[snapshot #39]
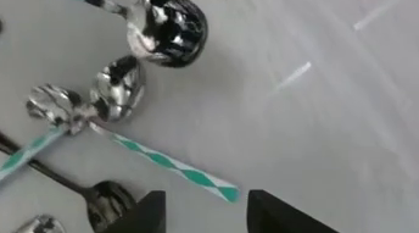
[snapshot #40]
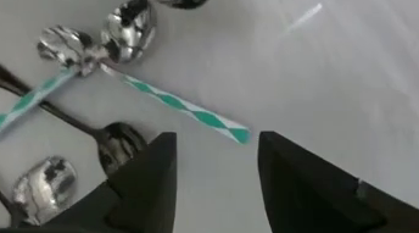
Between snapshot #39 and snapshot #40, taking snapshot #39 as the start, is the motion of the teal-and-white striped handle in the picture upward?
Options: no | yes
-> yes
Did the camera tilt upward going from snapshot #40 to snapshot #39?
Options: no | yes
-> yes
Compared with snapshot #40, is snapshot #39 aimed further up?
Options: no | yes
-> yes
